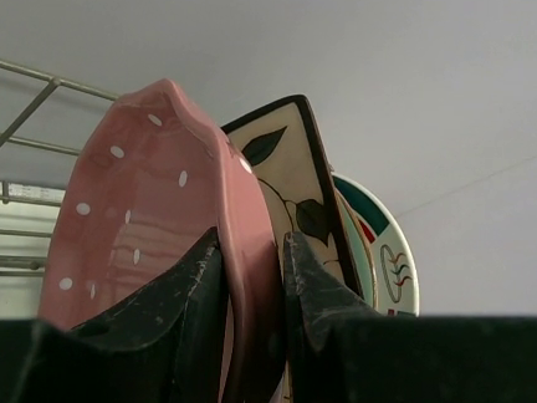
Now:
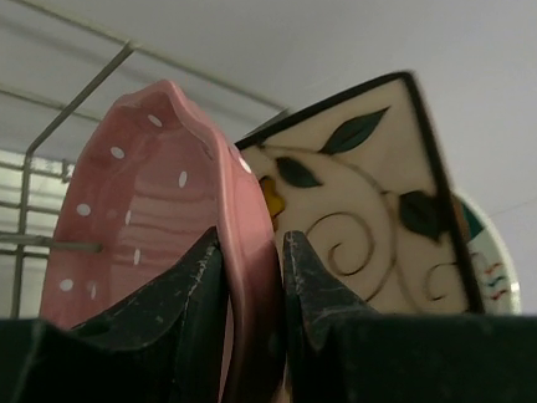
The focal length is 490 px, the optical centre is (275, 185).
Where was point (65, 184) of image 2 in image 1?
[7, 203]
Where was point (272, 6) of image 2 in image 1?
[183, 40]
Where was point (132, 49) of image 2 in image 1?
[57, 84]
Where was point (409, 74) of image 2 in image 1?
[302, 97]
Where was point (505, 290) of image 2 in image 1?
[407, 276]
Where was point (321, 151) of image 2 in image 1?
hidden
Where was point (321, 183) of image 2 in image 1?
hidden
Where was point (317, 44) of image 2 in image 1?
[230, 68]
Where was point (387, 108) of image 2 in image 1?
[285, 128]
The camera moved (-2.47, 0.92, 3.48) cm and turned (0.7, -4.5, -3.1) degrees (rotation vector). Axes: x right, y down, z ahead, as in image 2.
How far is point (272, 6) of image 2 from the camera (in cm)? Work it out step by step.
Match in image 1: (183, 40)
Lens distortion: small
Corrected for the turn = (183, 40) rotated by (-0.7, 4.5, 3.1) degrees = (230, 44)
Disparity in x = 230 − 272 = -42 px
Pixels from centre = 230 − 275 = -45 px
Depth = (focal length × move right − pixels from centre × move ahead) / disparity = (490 × (-2.47) − (-45) × 3.48) / (-42) = (-1210.3 − (-156.6)) / (-42) = -1053.7 / (-42) = 25.1 cm
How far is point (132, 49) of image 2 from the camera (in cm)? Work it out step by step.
Match in image 1: (57, 84)
Lens distortion: small
Corrected for the turn = (57, 84) rotated by (-0.7, 4.5, 3.1) degrees = (107, 83)
Disparity in y = 83 − 49 = 34 px
Pixels from centre = 83 − 185 = -102 px
Depth = (focal length × move down − pixels from centre × move ahead) / disparity = (490 × 0.92 − (-102) × 3.48) / 34 = (450.8 − (-354.96)) / 34 = 805.76 / 34 = 23.7 cm
